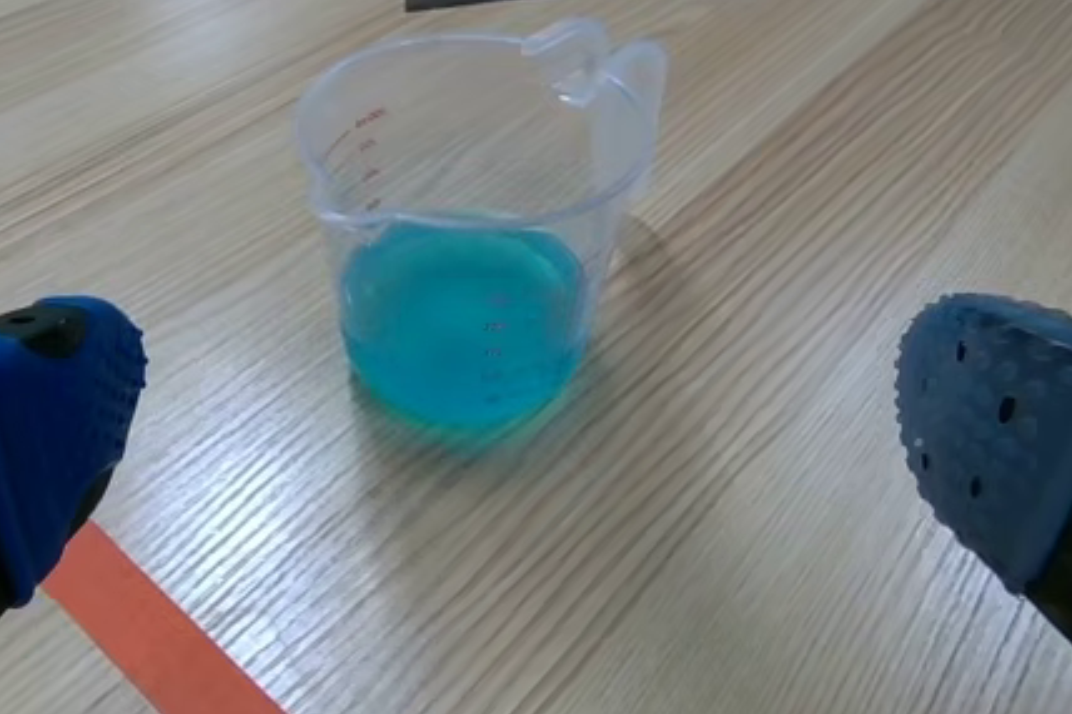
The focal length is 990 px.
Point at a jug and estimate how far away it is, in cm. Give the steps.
Position in the image: (477, 164)
Edges: (474, 36), (519, 414)
Size in pixels = √((519 − 474)² + (414 − 36)²) = 381 px
Actual size ≈ 11.2 cm
Distance from the camera = focal length × actual size ÷ size in pixels = 990 × 11.2 ÷ 381 = 29.1 cm
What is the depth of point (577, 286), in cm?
26.3
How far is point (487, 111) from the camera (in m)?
0.306
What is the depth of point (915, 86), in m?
0.440
